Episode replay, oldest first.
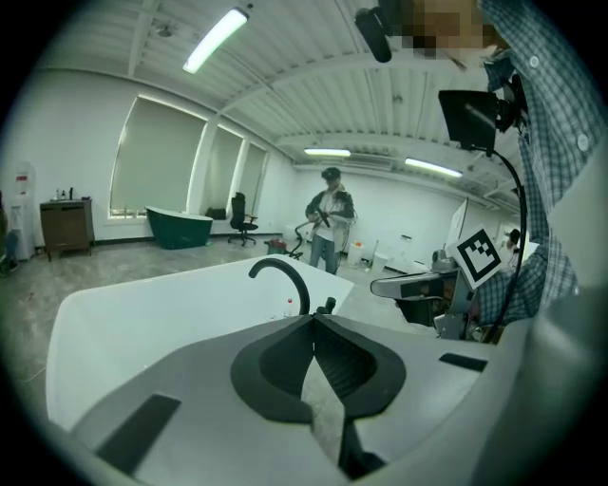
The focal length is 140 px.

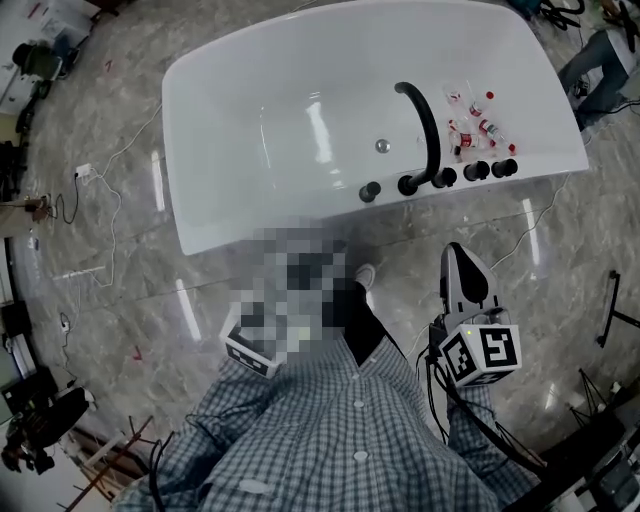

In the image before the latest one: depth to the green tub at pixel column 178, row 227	1.89 m
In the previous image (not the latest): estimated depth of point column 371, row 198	3.90 m
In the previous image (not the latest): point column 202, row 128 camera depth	2.10 m
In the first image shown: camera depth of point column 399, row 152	2.63 m
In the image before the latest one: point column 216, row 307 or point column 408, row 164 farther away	Point column 408, row 164
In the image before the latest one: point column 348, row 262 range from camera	3.72 m
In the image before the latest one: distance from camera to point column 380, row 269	3.46 m
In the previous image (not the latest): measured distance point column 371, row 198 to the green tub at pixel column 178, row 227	4.59 m
